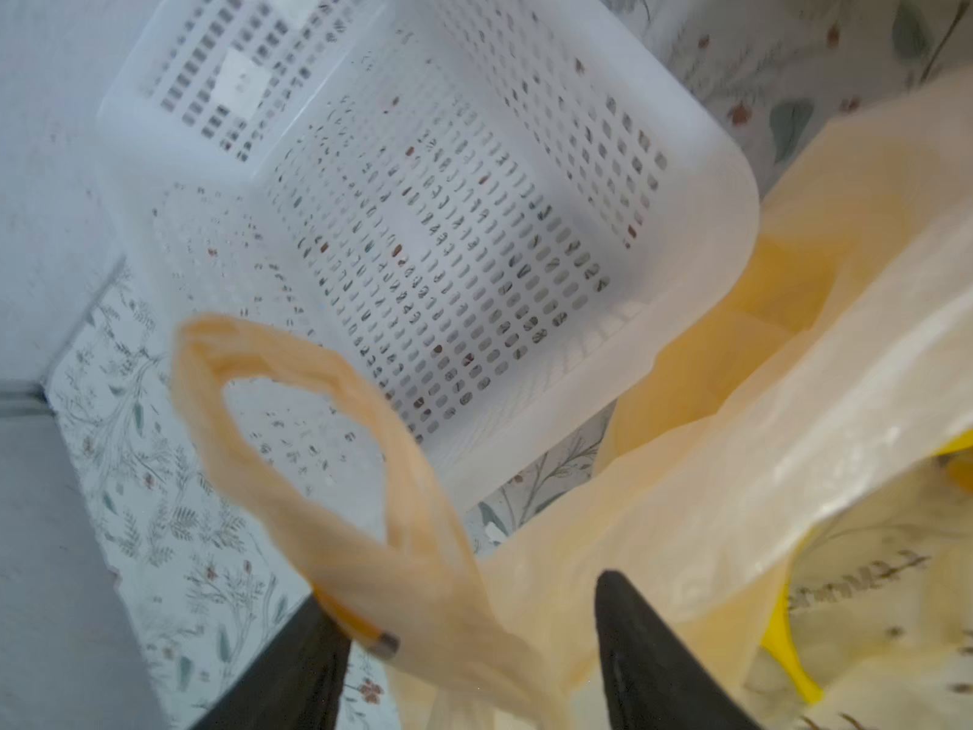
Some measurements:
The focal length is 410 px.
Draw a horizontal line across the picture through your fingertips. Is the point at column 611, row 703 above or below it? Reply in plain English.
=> The point at column 611, row 703 appears below the fingertips in the picture.
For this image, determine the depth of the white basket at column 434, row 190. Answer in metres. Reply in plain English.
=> It's 0.288 m away.
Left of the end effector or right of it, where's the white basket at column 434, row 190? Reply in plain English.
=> Left, as far as I can tell.
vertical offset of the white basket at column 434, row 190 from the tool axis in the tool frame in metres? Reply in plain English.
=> Approximately 0.059 m up.
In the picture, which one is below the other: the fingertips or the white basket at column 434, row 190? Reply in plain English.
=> The fingertips appear below the white basket at column 434, row 190 in the picture.
